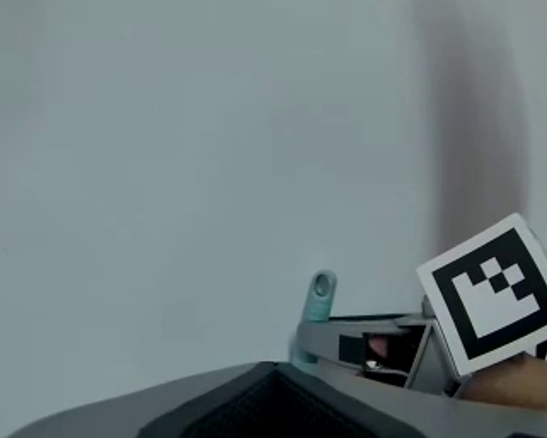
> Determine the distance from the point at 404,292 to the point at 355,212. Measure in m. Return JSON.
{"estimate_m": 0.126}
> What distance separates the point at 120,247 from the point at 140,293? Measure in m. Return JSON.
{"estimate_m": 0.043}
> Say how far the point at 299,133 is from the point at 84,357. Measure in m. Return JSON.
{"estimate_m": 0.285}
